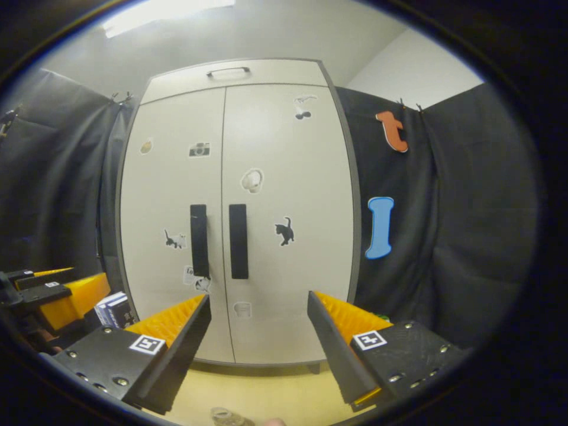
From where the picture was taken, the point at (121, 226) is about 292 millimeters away.
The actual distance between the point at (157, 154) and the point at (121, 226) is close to 195 millimeters.
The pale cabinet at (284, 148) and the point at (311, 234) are 190 millimeters apart.
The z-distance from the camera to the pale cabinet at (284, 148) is 344 millimeters.
